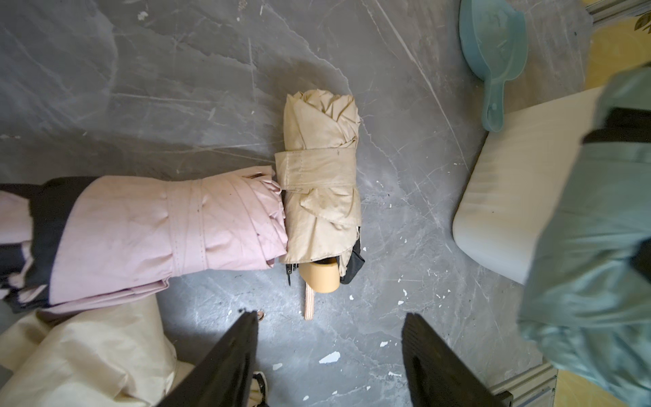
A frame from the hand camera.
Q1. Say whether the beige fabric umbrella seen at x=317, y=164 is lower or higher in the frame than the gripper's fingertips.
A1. higher

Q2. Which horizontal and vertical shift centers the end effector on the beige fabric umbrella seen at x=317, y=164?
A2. 0.3 inches left / 1.1 inches up

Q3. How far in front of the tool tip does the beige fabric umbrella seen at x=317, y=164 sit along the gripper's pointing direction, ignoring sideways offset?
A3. 4.4 inches

